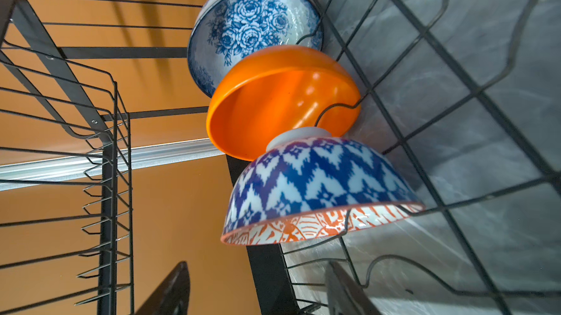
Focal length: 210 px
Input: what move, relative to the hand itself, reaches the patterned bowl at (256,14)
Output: right: 3 mm; up: 103 mm; forward: 169 mm
